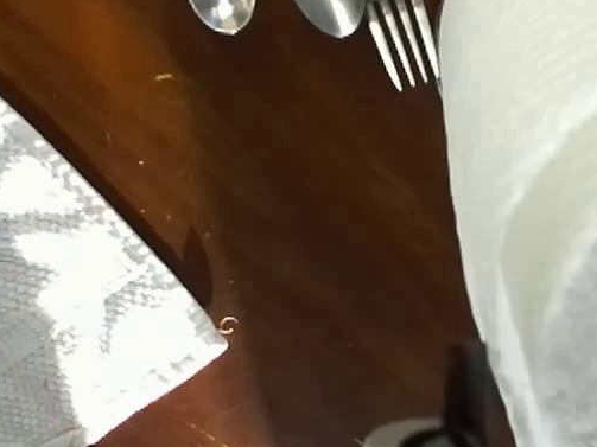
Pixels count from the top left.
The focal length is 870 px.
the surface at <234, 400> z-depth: 18.9 in
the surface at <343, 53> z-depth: 16.0 in
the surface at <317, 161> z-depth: 16.8 in
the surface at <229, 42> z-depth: 16.1 in
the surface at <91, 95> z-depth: 16.6 in
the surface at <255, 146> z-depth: 16.8 in
